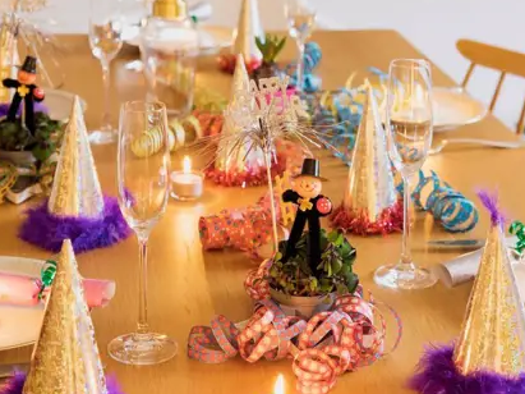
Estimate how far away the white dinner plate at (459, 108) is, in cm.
221.3
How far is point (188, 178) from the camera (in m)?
1.767
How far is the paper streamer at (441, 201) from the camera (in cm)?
162.9
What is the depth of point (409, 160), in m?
1.463
